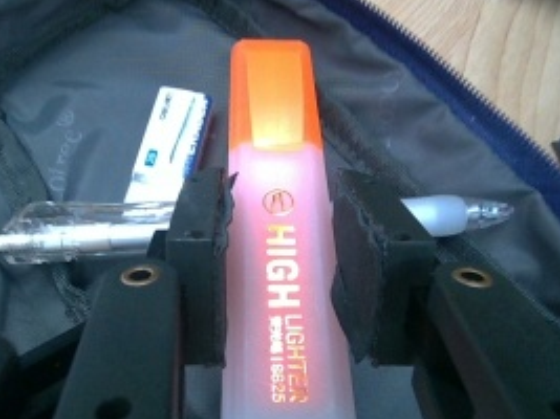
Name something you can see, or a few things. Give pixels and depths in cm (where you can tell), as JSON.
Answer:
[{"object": "white eraser", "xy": [168, 145], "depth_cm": 13.4}, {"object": "orange highlighter", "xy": [280, 267], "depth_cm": 9.9}, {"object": "clear pen", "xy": [68, 237]}, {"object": "open grey pencil case", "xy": [47, 109], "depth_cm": 14.6}]

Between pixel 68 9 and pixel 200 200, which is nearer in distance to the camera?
pixel 200 200

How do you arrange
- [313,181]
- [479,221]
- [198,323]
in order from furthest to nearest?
[479,221] → [313,181] → [198,323]

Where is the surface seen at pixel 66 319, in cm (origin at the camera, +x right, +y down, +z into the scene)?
(-5.9, 3.0, 12.0)

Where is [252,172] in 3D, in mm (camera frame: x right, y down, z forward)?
(-7, -9, 109)

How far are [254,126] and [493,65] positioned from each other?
0.123 meters

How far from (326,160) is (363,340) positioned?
7.3cm

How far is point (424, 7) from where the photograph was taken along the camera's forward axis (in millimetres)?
199

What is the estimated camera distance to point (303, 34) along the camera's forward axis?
6.04 inches

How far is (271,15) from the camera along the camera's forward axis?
6.04 inches

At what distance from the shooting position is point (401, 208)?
91 mm

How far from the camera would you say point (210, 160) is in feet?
0.478

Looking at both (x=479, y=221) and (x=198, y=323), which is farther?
(x=479, y=221)

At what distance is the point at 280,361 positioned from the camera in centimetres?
9.0

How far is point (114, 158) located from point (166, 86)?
0.028m

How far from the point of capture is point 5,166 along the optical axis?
0.137 m

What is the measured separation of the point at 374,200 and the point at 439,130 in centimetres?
6.5

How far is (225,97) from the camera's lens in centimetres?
15.1
